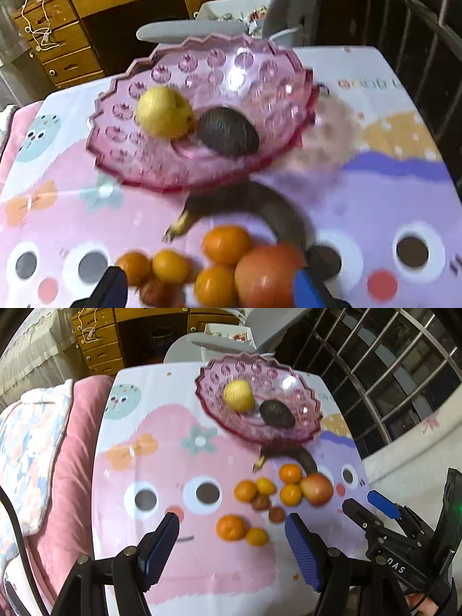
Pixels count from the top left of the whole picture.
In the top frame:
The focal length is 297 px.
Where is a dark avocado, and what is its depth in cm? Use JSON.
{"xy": [227, 137], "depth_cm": 30.8}
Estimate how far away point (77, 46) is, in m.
1.23
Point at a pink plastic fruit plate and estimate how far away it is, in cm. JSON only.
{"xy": [273, 88], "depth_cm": 36.3}
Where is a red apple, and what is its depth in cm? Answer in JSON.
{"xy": [268, 279], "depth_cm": 21.3}
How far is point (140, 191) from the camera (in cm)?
35.8
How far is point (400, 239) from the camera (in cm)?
26.0
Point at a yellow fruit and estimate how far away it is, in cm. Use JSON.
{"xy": [163, 112], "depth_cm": 33.6}
